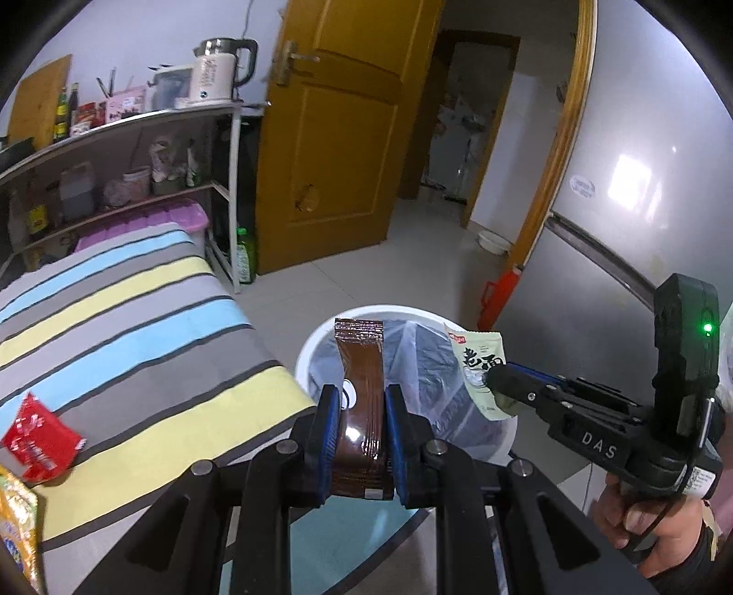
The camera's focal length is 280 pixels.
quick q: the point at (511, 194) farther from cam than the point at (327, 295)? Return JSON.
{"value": true}
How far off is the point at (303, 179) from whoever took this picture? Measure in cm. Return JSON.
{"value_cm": 104.1}
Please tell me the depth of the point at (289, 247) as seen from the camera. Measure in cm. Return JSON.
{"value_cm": 121.3}
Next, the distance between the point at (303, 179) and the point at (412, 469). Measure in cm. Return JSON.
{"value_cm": 118.0}
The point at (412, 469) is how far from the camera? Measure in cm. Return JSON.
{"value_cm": 7.2}
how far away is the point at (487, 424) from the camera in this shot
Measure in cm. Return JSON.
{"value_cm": 30.2}
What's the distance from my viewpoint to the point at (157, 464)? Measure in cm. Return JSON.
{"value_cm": 12.6}
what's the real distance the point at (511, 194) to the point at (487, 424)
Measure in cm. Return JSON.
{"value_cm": 234.6}
